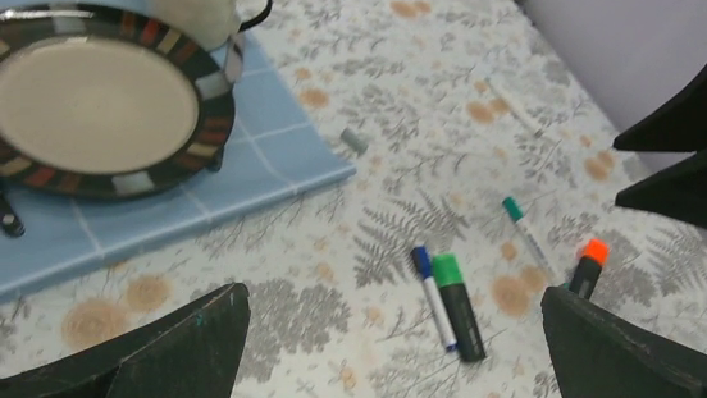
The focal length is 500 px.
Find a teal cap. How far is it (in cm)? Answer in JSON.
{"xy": [445, 266], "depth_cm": 48.1}
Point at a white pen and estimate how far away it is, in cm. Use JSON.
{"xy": [419, 256], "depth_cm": 48.1}
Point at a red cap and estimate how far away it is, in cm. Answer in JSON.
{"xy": [596, 250], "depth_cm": 57.8}
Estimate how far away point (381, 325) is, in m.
0.441
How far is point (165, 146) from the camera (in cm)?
43.6
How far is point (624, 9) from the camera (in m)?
0.768
